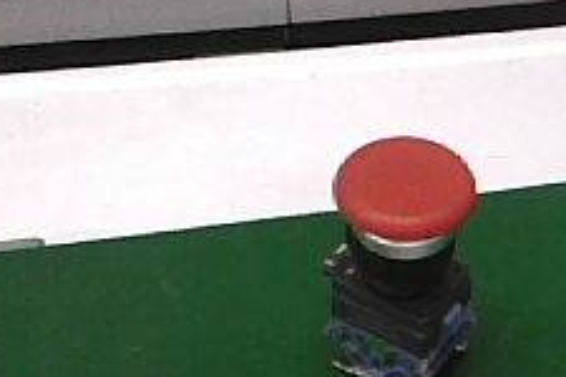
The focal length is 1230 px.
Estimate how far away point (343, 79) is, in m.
0.582
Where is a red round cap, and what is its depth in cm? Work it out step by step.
Location: (403, 189)
Edge pixels: (335, 188), (474, 188)
Span in the image = 474 - 335 = 139 px
Physical span ≈ 3.6 cm
Distance = focal length × physical span / span in the image = 1230 × 3.6 / 139 = 31.9 cm
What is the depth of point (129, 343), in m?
0.382
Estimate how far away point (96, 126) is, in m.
0.553
